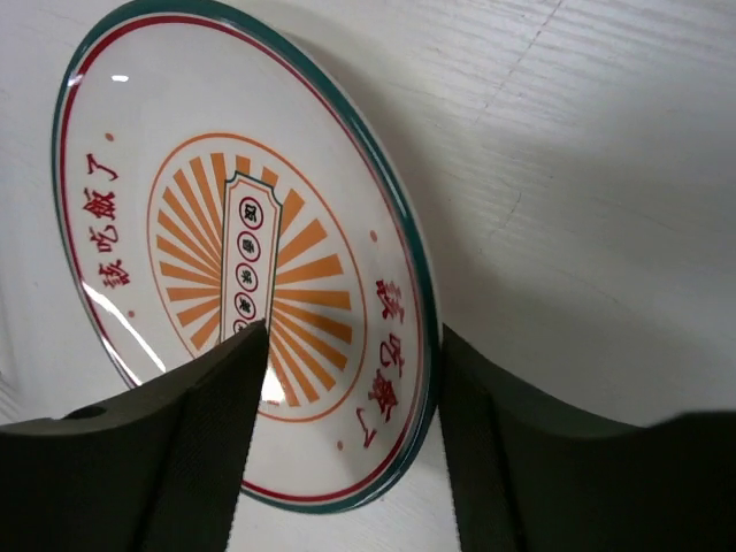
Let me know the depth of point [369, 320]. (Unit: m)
I'd estimate 0.155 meters.
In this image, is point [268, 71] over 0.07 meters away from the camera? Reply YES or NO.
YES
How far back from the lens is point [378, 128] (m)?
That's 0.146 meters.
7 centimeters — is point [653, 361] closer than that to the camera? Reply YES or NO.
NO
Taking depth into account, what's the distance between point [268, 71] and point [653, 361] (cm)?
roughly 14.7 centimeters
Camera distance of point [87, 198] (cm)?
Close to 20.8 centimeters.
